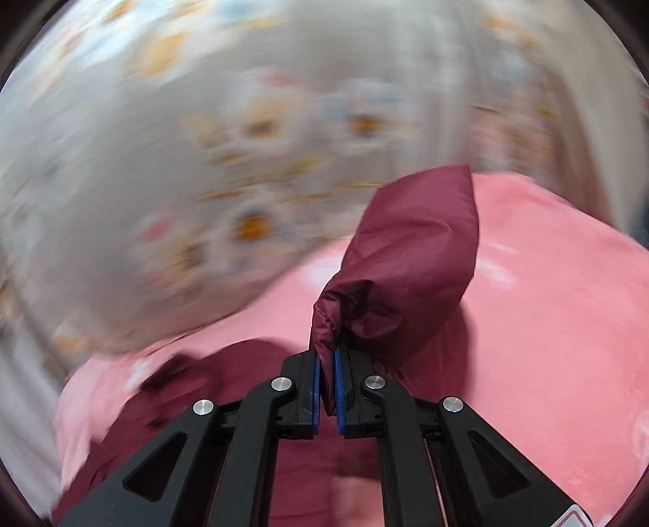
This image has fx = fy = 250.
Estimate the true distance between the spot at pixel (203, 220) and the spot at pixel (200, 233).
1 inch
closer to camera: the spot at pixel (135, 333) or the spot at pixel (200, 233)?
the spot at pixel (200, 233)
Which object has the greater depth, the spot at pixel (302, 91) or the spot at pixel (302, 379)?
the spot at pixel (302, 91)
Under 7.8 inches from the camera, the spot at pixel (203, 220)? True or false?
false
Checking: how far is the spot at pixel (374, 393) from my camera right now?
3 inches
